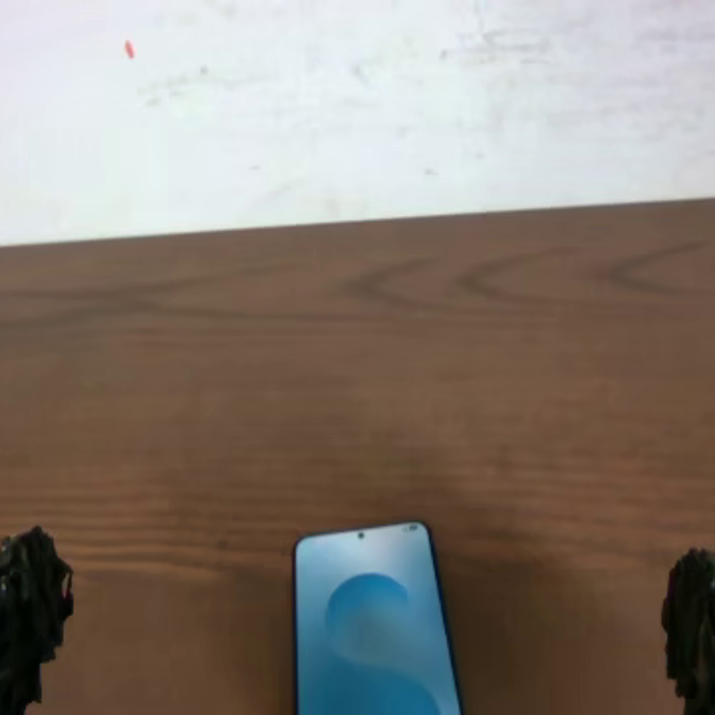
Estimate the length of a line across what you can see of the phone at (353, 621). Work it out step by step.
True size ≈ 7.4 cm
Opposite edges: (294, 623), (444, 618)
Size in pixels = √((444 − 294)² + (623 − 618)²) = 150 px
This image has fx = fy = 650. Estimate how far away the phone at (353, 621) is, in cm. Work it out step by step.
Depth = focal length × true size ÷ size in pixels = 650 × 7.4 ÷ 150 = 32.1 cm
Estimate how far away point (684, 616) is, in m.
0.094
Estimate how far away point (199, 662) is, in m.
0.316
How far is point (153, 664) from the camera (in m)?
0.317
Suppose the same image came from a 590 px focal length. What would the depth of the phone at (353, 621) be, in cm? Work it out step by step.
Depth = focal length × true size ÷ size in pixels = 590 × 7.4 ÷ 150 = 29.1 cm
